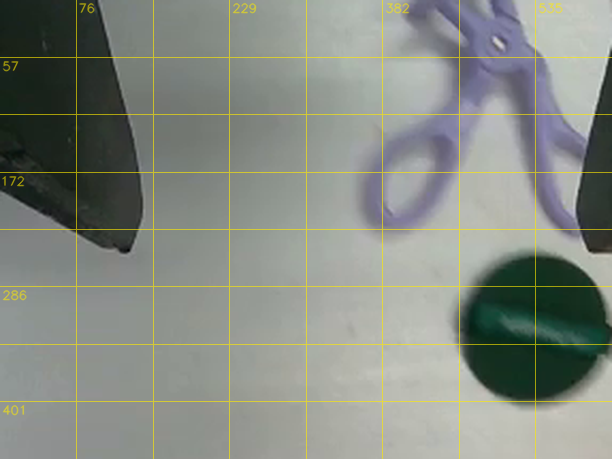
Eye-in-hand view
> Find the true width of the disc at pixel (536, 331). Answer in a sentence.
To grasp the disc at pixel (536, 331), the gripper must open about 5.3 cm.
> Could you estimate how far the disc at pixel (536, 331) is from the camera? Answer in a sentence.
By my estimate, the disc at pixel (536, 331) is 29.0 cm from the camera.
